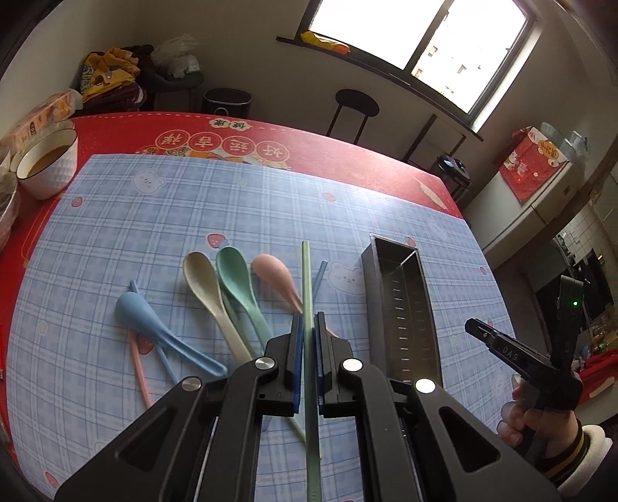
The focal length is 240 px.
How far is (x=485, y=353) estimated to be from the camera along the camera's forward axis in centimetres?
34.4

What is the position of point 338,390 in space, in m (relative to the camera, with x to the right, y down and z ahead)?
(0.010, 0.043, 0.068)

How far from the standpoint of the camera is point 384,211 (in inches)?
18.39

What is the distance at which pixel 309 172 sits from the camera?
45.7cm

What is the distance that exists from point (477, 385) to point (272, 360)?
432 mm

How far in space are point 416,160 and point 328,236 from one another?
4.874 ft

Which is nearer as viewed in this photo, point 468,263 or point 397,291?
point 397,291

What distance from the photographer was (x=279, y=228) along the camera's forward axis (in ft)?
1.13

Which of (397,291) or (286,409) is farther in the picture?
(397,291)

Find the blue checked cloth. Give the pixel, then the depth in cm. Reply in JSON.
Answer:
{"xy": [192, 216], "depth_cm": 30.6}

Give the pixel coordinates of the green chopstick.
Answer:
(306, 293)

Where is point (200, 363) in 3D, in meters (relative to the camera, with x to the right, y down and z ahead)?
(-0.107, 0.108, 0.205)

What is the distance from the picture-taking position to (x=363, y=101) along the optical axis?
103.2 centimetres

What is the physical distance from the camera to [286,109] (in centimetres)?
110.5

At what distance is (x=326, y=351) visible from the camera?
0.280 feet

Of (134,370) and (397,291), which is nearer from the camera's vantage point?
(134,370)

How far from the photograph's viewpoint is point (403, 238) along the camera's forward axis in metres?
0.44

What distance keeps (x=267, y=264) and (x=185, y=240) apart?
115mm

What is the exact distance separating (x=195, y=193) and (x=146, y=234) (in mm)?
105
